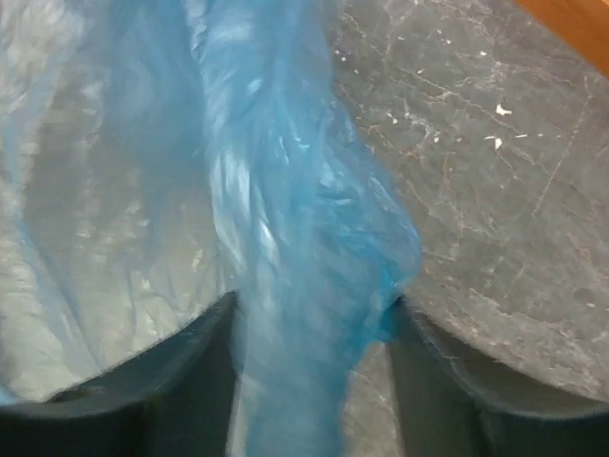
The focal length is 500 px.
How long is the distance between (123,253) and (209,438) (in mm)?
245

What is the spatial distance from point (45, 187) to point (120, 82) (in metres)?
0.087

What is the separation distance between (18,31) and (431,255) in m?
0.328

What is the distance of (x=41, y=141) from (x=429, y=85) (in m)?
0.271

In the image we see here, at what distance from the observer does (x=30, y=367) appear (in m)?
0.311

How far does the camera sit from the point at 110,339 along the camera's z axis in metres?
0.314

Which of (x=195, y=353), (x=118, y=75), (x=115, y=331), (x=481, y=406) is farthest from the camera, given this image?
(x=118, y=75)

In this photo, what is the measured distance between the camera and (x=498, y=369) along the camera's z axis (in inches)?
3.32

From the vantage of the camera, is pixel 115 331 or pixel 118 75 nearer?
pixel 115 331

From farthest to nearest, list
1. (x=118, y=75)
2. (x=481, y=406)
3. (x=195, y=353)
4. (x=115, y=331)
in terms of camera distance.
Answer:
1. (x=118, y=75)
2. (x=115, y=331)
3. (x=195, y=353)
4. (x=481, y=406)

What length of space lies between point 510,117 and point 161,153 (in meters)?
0.240

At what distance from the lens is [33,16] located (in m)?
0.357

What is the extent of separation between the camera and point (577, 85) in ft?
1.132

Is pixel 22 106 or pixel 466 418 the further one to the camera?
pixel 22 106

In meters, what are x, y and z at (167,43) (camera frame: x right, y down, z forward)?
(-0.092, -0.124, 0.339)

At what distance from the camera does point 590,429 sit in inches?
1.59

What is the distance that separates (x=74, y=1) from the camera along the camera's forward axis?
0.352 meters

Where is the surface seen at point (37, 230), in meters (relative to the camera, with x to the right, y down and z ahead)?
(-0.177, 0.001, 0.331)

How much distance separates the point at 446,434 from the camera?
0.076 meters

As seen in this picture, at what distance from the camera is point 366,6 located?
1.213ft

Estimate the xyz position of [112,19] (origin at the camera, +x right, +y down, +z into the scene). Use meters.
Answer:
(-0.132, -0.143, 0.347)

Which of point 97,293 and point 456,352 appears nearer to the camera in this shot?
point 456,352

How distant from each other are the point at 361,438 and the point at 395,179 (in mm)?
167
